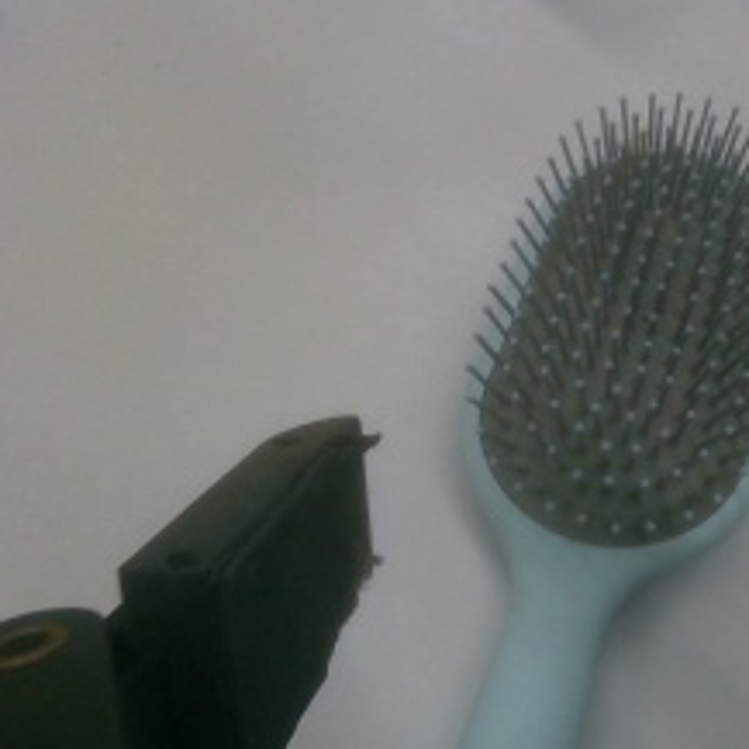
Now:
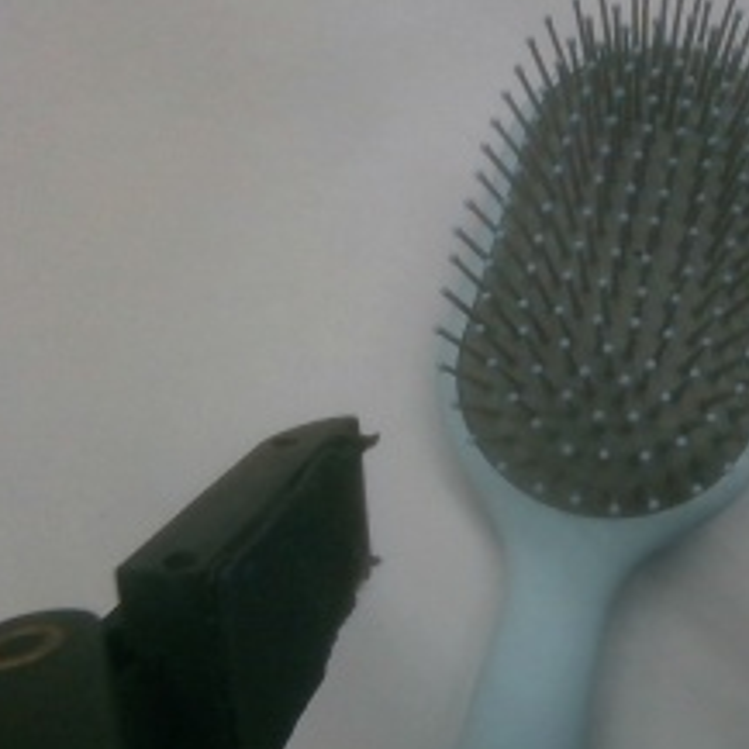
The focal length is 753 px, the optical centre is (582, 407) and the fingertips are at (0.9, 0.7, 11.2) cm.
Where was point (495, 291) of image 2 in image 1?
[520, 338]
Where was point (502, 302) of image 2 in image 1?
[525, 348]
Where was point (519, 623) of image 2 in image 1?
[520, 639]
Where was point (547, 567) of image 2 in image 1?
[549, 589]
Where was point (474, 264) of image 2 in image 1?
[503, 315]
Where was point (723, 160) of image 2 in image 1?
[721, 243]
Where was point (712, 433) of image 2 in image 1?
[704, 475]
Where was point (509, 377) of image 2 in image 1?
[527, 413]
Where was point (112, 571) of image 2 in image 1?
[115, 570]
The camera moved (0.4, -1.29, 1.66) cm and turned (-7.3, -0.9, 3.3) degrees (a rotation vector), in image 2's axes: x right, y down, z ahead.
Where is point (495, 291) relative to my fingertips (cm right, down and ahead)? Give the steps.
Match in image 1: (520, 338)
Lens distortion: small
With the camera's turn undone = (520, 338) rotated by (7.3, 0.9, -3.3) degrees = (524, 243)
Parallax in y = 243 − 291 = -48 px
Pixels from centre = 243 − 407 = -164 px
Depth = (focal length × move down − pixels from centre × move ahead) / parallax = (753 × (-1.29) − (-164) × 1.66) / (-48) = (-971.37 − (-272.24)) / (-48) = -699.13 / (-48) = 14.6 cm
Right of the camera = (x − centre x) × depth / focal length = (495 − 582) × 14.6 / 753 = -1.7 cm
Down from the camera = (y − centre y) × depth / focal length = (291 − 407) × 14.6 / 753 = -2.2 cm
From the fingertips = (right, down, depth) − fingertips = (-1.7, -2.2, 14.6) − (0.9, 0.7, 11.2) = (-2.6, -2.9, 3.4) cm
Between the fingers? no
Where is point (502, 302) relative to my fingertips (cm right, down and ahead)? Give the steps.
Match in image 1: (525, 348)
Lens distortion: small
With the camera's turn undone = (525, 348) rotated by (7.3, 0.9, -3.3) degrees = (530, 253)
Parallax in y = 253 − 302 = -49 px
Pixels from centre = 253 − 407 = -154 px
Depth = (focal length × move down − pixels from centre × move ahead) / parallax = (753 × (-1.29) − (-154) × 1.66) / (-49) = (-971.37 − (-255.64)) / (-49) = -715.73 / (-49) = 14.6 cm
Right of the camera = (x − centre x) × depth / focal length = (502 − 582) × 14.6 / 753 = -1.6 cm
Down from the camera = (y − centre y) × depth / focal length = (302 − 407) × 14.6 / 753 = -2.0 cm
From the fingertips = (right, down, depth) − fingertips = (-1.6, -2.0, 14.6) − (0.9, 0.7, 11.2) = (-2.5, -2.7, 3.4) cm
Between the fingers? no
